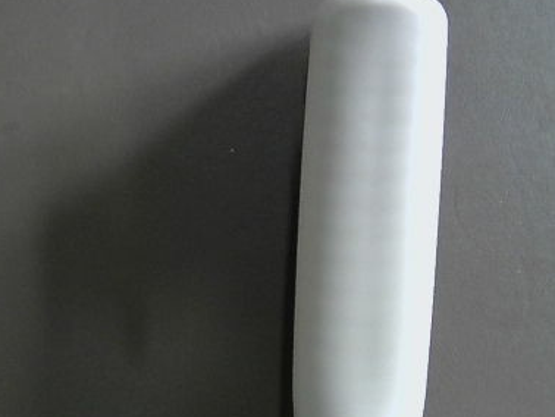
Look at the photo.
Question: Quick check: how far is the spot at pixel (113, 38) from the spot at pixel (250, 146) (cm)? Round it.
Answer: 6 centimeters.

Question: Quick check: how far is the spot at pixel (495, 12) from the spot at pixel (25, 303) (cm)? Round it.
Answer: 20 centimeters.

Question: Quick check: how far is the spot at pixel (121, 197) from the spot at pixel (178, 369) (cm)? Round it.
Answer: 7 centimeters.

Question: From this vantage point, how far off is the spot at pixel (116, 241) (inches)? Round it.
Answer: 10 inches.

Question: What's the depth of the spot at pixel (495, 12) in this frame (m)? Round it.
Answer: 0.25 meters.

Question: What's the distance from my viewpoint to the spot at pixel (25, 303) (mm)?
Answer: 247 millimeters.

